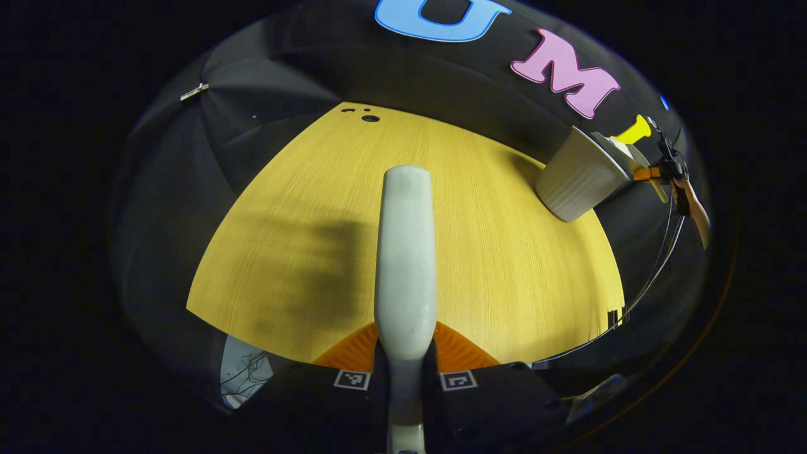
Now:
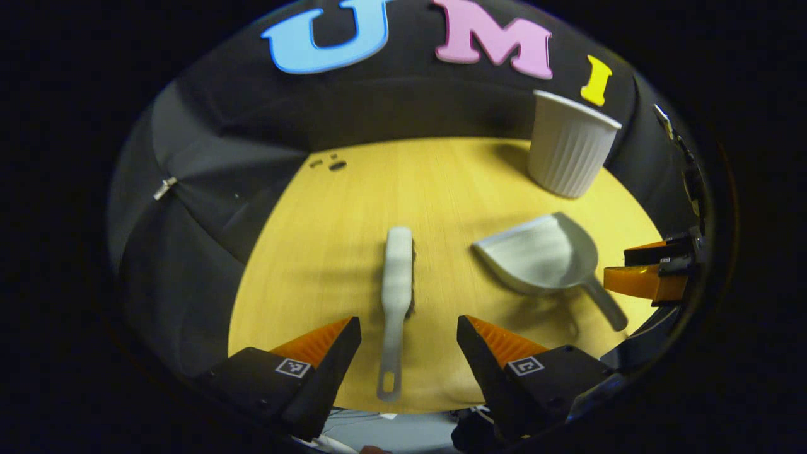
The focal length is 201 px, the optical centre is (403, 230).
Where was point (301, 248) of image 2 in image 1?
[322, 180]
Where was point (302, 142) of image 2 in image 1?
[342, 88]
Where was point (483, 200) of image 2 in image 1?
[496, 193]
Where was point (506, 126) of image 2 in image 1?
[530, 143]
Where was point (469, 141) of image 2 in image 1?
[492, 143]
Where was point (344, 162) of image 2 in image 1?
[377, 118]
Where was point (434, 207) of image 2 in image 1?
[457, 184]
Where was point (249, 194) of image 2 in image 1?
[265, 119]
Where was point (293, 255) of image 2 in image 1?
[311, 184]
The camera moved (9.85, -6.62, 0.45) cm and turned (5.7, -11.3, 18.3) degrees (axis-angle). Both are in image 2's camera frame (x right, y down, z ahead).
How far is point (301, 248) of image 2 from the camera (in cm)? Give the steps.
Same point in image 1: (322, 180)
Lens distortion: too large to triangulate
Estimated depth ≈ 35.0 cm
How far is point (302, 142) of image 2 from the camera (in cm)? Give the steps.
Same point in image 1: (342, 88)
Lens distortion: too large to triangulate
Estimated depth ≈ 55.5 cm
